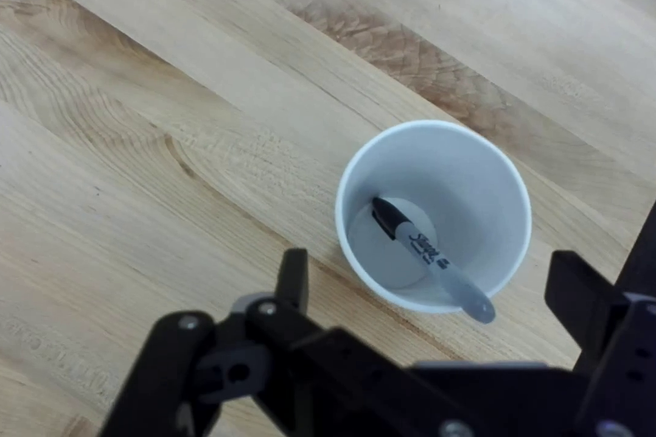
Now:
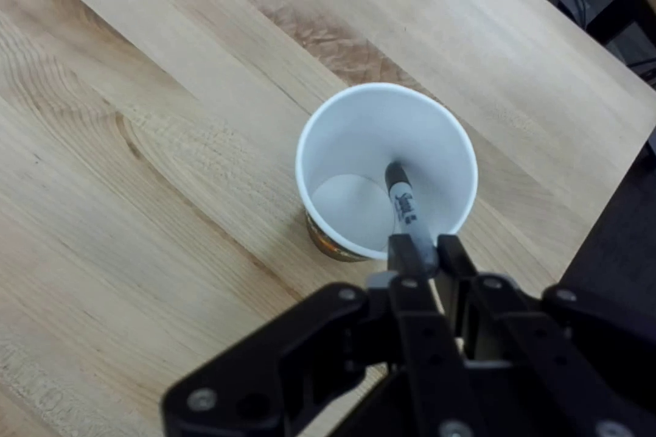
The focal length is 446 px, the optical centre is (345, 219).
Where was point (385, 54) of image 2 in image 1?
[422, 36]
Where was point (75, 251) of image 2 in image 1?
[147, 276]
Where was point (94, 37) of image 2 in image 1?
[132, 61]
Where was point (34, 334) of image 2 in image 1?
[122, 360]
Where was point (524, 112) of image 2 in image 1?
[575, 76]
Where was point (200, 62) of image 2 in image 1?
[238, 72]
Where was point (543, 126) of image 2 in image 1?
[596, 89]
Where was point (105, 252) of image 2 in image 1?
[175, 274]
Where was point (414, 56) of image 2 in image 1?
[452, 33]
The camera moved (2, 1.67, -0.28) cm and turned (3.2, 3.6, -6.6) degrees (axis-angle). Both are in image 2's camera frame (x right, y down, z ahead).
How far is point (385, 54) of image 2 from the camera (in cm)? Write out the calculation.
Match in image 1: (422, 36)
Lens distortion: small
With the camera's turn undone = (422, 36) rotated by (-3.2, -3.6, 6.6) degrees = (411, 74)
Disparity in x = 411 − 385 = 26 px
Pixels from centre = 411 − 345 = 66 px
Depth = (focal length × move right − pixels from centre × move ahead) / disparity = (446 × 2 − 66 × (-0.28)) / 26 = (892 − (-18.48)) / 26 = 910.48 / 26 = 35.0 cm
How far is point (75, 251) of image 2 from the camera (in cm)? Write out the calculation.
Match in image 1: (147, 276)
Lens distortion: small
With the camera's turn undone = (147, 276) rotated by (-3.2, -3.6, 6.6) degrees = (104, 278)
Disparity in x = 104 − 75 = 29 px
Pixels from centre = 104 − 345 = -241 px
Depth = (focal length × move right − pixels from centre × move ahead) / disparity = (446 × 2 − (-241) × (-0.28)) / 29 = (892 − 67.48) / 29 = 824.52 / 29 = 28.4 cm
